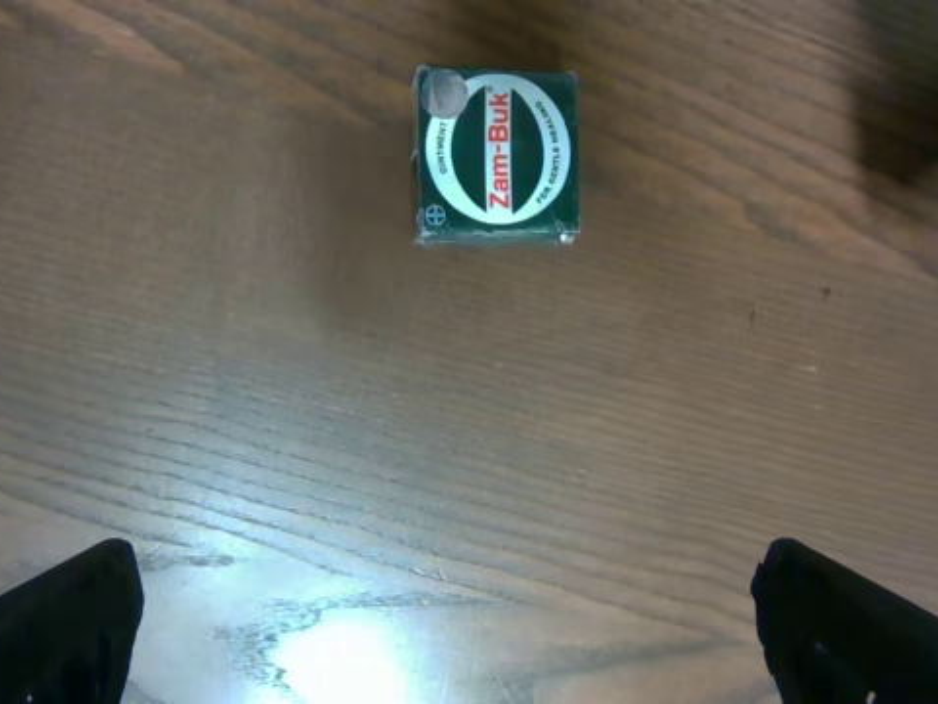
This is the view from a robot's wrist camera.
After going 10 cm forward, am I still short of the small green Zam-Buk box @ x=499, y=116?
yes
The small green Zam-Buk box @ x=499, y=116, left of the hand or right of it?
right
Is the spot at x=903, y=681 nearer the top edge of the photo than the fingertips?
no
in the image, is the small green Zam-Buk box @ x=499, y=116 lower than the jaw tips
no
